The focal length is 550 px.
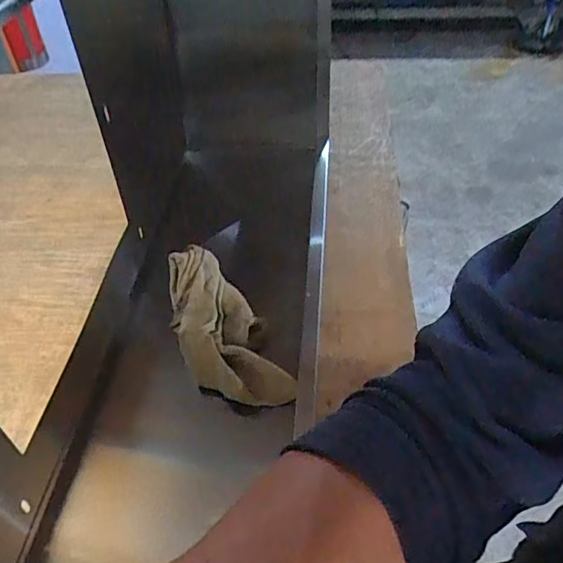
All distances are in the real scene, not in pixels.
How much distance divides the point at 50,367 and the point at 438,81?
252.6cm

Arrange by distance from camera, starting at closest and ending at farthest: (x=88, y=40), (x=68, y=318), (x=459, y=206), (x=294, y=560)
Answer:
(x=294, y=560) → (x=88, y=40) → (x=68, y=318) → (x=459, y=206)

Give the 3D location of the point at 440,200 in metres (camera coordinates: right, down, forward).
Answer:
(0.585, -0.300, 2.018)

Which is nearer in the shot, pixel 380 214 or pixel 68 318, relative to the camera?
pixel 68 318

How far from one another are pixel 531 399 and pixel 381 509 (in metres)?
0.081

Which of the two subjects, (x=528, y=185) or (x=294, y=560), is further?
(x=528, y=185)

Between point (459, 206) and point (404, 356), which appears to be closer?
point (404, 356)

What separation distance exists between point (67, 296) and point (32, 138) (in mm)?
438

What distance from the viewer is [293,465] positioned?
0.795 ft

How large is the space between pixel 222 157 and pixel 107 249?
33.0 cm

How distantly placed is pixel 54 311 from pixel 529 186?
1.826 metres

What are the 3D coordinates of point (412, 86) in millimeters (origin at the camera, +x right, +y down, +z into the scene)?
(635, -944, 2655)

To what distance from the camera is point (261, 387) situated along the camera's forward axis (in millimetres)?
613

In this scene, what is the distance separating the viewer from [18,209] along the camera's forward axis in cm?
88.3

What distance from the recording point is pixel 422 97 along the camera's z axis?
2589 mm

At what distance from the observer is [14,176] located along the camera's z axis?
3.130 ft

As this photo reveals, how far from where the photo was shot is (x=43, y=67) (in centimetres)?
190.1

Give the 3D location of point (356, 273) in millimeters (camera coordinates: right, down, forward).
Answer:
(106, -11, 772)

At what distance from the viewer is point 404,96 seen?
2.599m

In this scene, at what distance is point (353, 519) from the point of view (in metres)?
0.219

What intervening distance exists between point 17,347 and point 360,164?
23.90 inches

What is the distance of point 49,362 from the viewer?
0.673 meters

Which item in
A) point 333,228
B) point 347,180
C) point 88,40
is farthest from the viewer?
point 347,180
